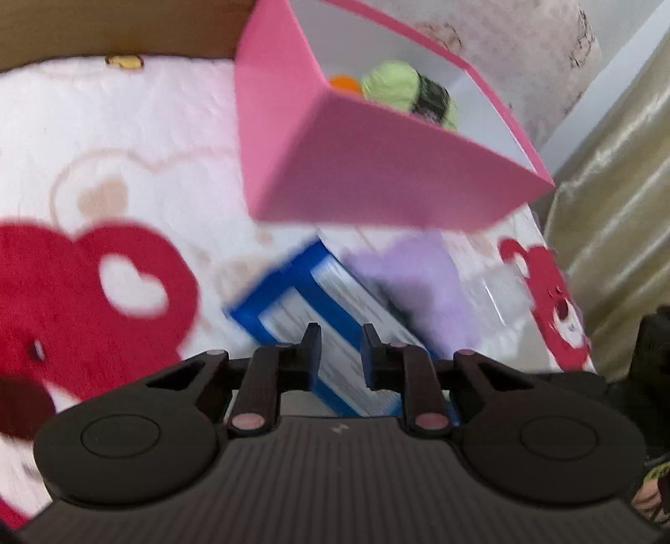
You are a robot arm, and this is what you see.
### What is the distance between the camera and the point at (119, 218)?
0.156 m.

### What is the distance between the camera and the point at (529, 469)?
0.040 m.

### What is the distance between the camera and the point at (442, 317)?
0.215 m.

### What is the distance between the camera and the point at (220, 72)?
0.271 m.

